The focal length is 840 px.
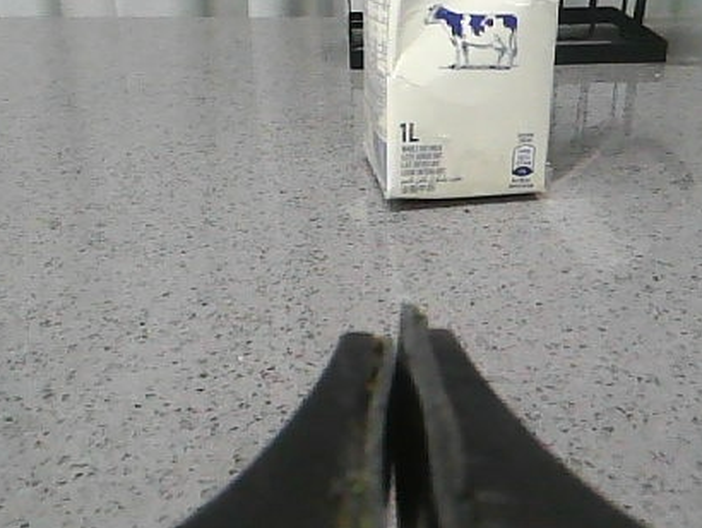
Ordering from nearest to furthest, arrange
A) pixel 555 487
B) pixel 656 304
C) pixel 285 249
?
pixel 555 487 < pixel 656 304 < pixel 285 249

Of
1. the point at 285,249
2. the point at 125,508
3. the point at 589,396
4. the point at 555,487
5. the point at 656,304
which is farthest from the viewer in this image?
the point at 285,249

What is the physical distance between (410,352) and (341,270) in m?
0.209

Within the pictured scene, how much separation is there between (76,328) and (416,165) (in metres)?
0.149

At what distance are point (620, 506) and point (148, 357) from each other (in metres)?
0.149

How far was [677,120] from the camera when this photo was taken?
1.522 feet

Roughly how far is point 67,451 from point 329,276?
114 millimetres

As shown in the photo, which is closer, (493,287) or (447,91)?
(493,287)

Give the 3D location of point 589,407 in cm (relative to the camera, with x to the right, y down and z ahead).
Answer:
(6.9, 4.1, 24.3)

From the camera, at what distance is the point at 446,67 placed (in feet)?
1.103

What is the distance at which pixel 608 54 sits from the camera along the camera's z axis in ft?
1.884

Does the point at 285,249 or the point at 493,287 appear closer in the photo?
the point at 493,287

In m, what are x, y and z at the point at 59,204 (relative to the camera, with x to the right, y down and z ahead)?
(-0.131, -0.027, 0.386)

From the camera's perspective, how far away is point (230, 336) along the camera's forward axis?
28.4 cm

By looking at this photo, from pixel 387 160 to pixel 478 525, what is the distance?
29.0cm

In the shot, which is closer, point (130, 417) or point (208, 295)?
point (130, 417)

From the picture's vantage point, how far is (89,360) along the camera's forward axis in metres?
0.275

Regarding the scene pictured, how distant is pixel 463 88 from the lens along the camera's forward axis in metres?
0.340

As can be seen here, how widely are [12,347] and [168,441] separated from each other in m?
0.078

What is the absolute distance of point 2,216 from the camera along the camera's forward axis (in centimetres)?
37.6

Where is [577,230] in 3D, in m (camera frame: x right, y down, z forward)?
(0.094, -0.014, 0.343)

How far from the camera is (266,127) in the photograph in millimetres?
471

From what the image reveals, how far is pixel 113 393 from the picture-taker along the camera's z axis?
25.9cm
